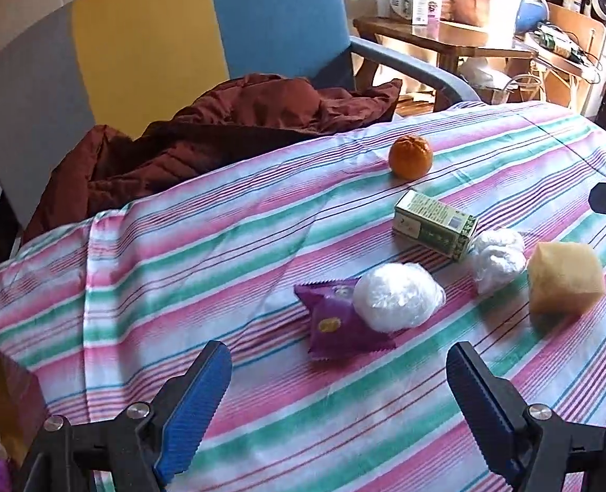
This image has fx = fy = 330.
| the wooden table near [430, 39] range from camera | 76.6 centimeters |
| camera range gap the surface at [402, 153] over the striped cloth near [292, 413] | 13.4 centimeters |
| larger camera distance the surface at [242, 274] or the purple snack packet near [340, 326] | the surface at [242, 274] |
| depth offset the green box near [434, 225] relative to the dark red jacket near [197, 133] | -19.6 centimeters |
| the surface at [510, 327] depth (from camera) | 21.1 centimeters |
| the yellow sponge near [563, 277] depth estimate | 19.5 centimeters |
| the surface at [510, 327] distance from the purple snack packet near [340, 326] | 13.8 centimeters |
